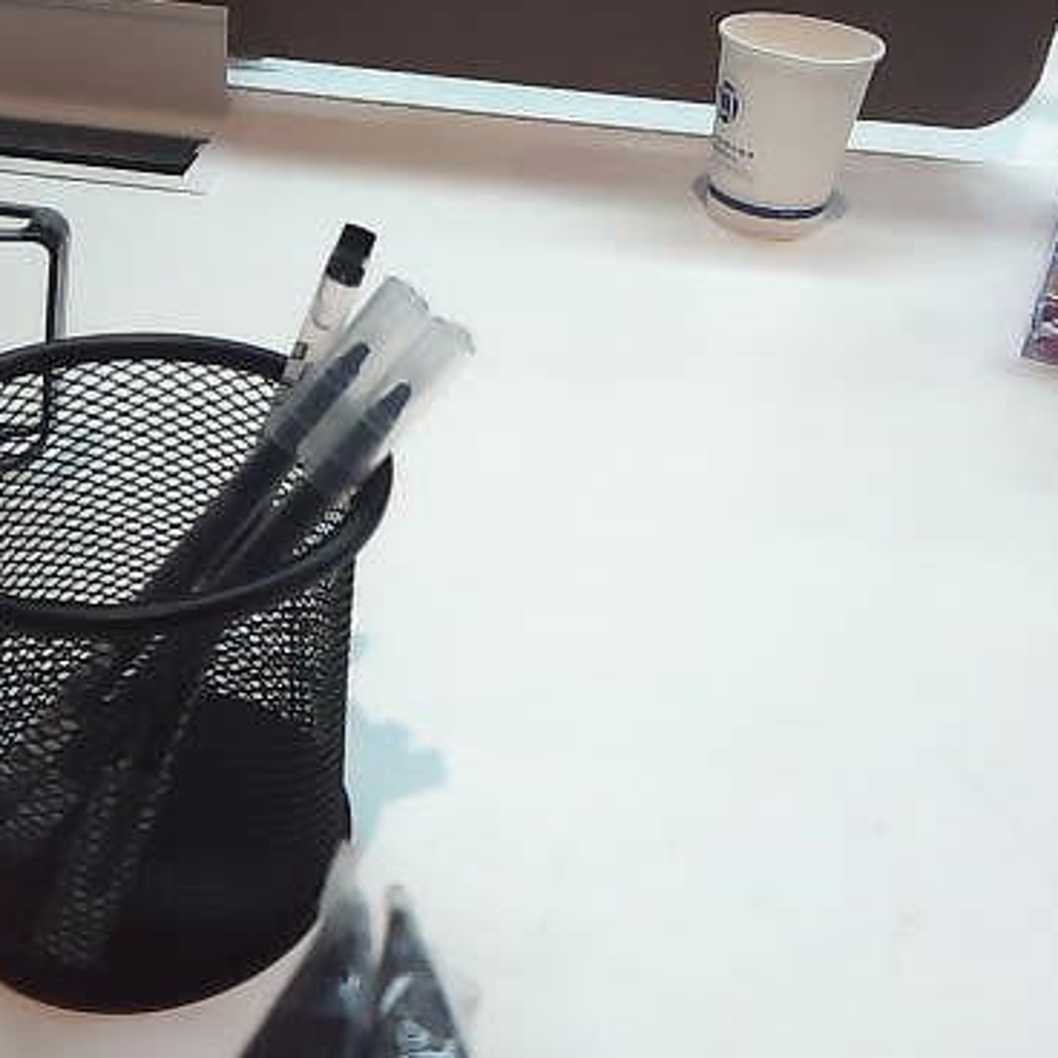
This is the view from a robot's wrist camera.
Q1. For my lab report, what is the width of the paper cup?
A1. Around 5.8 centimetres across.

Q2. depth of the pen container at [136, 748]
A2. The depth is 21.6 centimetres.

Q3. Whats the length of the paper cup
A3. It's about 10.3 centimetres long.

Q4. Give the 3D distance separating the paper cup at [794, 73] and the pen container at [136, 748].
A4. The distance is about 43.9 centimetres.

